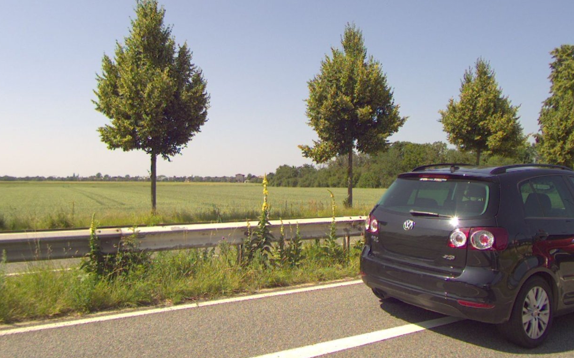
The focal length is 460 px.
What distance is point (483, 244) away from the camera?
4.01m

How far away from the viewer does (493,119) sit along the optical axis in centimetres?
3253

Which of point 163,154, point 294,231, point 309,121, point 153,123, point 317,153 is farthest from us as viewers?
point 309,121

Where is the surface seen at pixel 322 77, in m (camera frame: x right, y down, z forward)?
(2.09, -5.93, 28.16)

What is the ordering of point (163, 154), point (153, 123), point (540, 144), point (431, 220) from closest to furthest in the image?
point (431, 220) → point (153, 123) → point (163, 154) → point (540, 144)

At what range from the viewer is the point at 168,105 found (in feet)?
66.3

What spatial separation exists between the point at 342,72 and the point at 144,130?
12.8m

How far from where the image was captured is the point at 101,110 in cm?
2022

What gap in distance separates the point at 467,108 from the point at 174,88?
73.1 feet

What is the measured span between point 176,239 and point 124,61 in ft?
51.0

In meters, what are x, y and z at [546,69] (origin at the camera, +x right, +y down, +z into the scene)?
(27.96, -11.44, 52.95)

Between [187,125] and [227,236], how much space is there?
50.7ft

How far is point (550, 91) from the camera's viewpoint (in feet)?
166

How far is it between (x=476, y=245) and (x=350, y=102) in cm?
2400

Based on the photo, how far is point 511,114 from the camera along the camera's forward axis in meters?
34.0

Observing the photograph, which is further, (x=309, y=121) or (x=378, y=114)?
(x=309, y=121)

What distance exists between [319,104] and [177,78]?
901 cm

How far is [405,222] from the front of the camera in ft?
14.3

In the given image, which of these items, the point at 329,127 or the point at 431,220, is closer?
the point at 431,220

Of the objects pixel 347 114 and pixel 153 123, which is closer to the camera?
pixel 153 123

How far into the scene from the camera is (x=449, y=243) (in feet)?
13.2

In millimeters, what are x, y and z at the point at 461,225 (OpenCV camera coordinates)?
(1402, 361, 3918)

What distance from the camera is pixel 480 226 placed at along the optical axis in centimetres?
401
